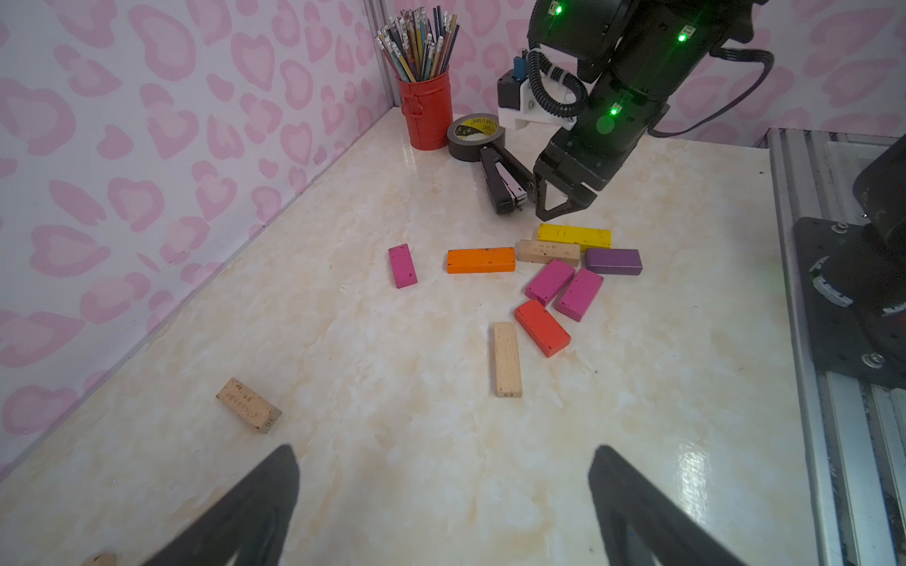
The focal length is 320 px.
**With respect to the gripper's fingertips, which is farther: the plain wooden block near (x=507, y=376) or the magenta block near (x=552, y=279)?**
The magenta block

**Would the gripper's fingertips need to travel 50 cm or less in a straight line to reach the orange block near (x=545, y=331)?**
Yes

